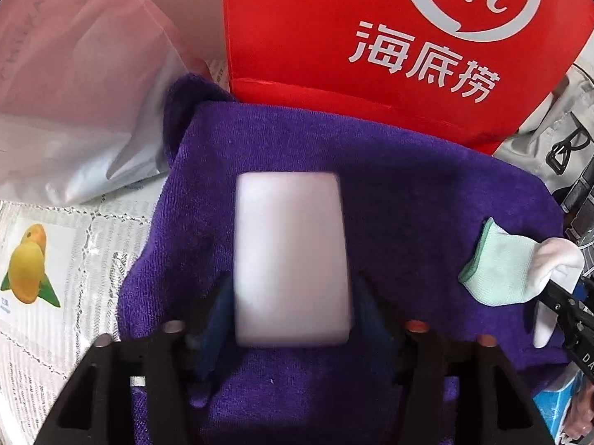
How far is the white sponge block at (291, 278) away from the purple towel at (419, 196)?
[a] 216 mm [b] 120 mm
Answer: [b]
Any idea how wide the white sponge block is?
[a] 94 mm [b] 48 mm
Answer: [b]
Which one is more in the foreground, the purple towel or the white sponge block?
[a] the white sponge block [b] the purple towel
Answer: [a]
